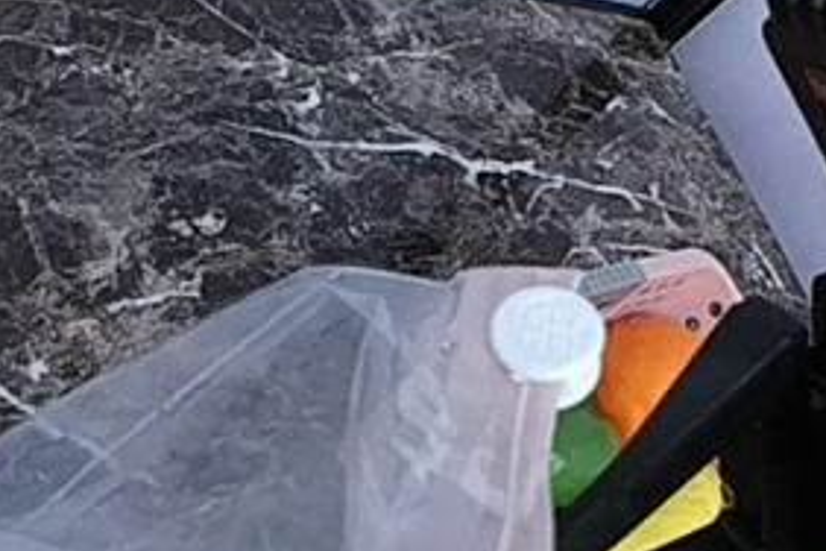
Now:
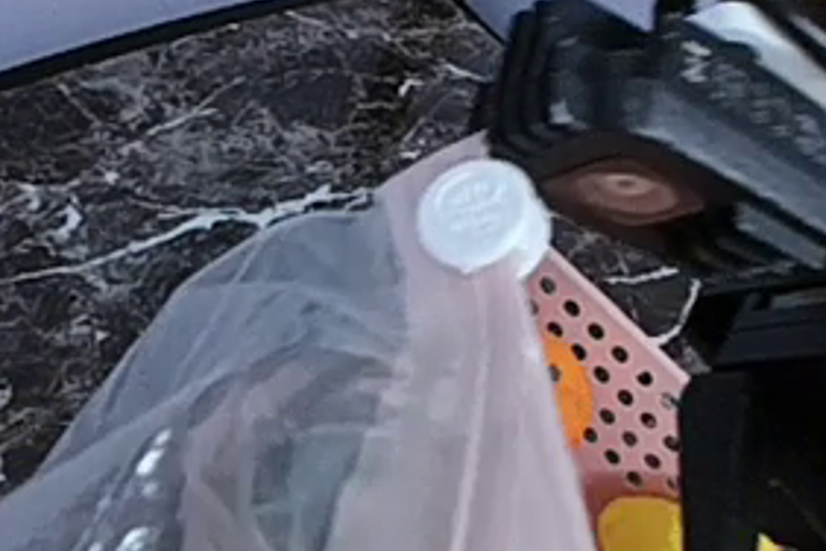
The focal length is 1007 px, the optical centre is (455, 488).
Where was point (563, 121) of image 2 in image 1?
moved
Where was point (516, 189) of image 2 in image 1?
moved
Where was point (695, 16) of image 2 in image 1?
moved
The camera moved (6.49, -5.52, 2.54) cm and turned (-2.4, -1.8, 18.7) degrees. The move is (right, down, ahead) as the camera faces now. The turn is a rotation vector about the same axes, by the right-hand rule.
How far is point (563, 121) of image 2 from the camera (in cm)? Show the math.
In image 1: it moved, so can't triangulate
Depth by eye ≈ 12.0 cm
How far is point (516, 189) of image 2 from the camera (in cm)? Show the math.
In image 1: it moved, so can't triangulate
Depth by eye ≈ 12.7 cm
